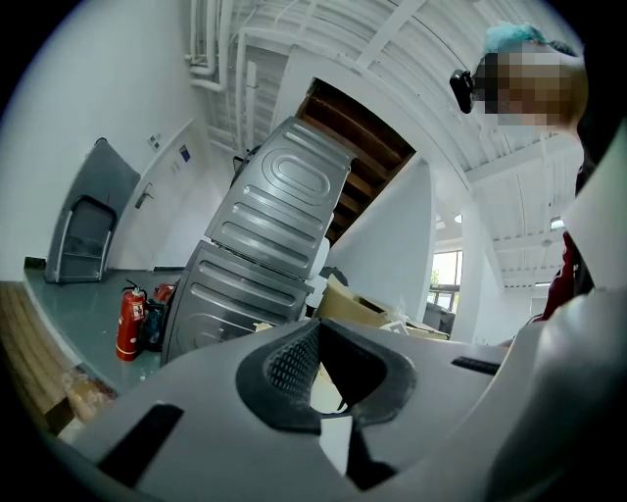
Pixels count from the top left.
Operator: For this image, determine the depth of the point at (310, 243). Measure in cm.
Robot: Around 66.3 cm
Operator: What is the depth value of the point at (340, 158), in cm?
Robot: Around 78.2 cm
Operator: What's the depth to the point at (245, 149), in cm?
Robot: Around 189.6 cm
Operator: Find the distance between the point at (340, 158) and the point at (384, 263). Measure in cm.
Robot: Around 100.4 cm
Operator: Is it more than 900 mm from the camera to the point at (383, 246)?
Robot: Yep
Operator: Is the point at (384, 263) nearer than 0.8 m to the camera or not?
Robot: Nope
